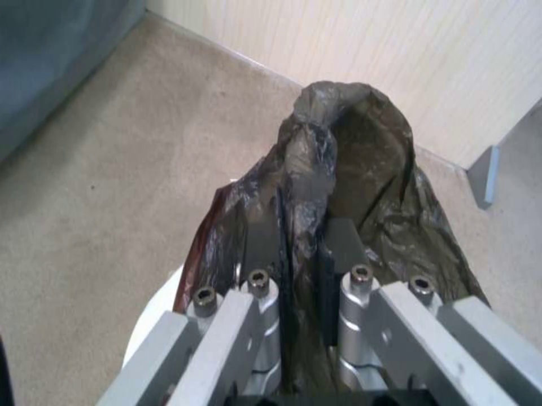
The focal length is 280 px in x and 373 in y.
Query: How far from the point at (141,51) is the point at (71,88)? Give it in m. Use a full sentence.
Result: From the point at (71,88) to the point at (141,51) it is 0.225 metres.
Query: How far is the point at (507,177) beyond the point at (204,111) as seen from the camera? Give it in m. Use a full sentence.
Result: From the viewpoint, the point at (507,177) is farther than the point at (204,111) by approximately 0.370 metres.
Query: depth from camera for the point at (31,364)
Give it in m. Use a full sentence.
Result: Along the camera's viewing axis, the point at (31,364) is 0.368 metres out.
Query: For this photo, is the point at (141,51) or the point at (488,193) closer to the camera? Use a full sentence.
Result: Comparing the point at (141,51) with the point at (488,193), the nearer to the camera is the point at (141,51).
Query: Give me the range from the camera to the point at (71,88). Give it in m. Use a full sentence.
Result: The estimated depth of the point at (71,88) from the camera is 0.593 metres.
